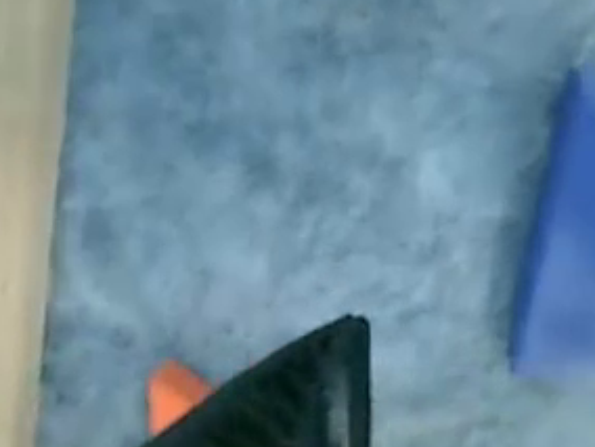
(1) Give the depth of pixel (589, 370) relative to the camera.
[1] 0.031 metres
[2] 0.146 metres
[3] 0.067 metres
Solution: [2]
(2) Pixel (340, 221) — depth?
[1] 0.044 metres
[2] 0.079 metres
[3] 0.142 metres
Solution: [3]
(3) Estimate, in the real 3D scene, the distance from pixel (28, 236) to pixel (5, 355). In meters, please.
Solution: 0.020 metres
(4) Please give distance of pixel (340, 221) from pixel (589, 370).
[1] 0.012 metres
[2] 0.046 metres
[3] 0.023 metres
Solution: [2]
(5) In this picture, how far from the camera is pixel (187, 307)?
[1] 0.250 metres
[2] 0.151 metres
Solution: [2]
(6) What's the camera depth reading for pixel (445, 374)?
[1] 0.051 metres
[2] 0.149 metres
[3] 0.087 metres
Solution: [2]
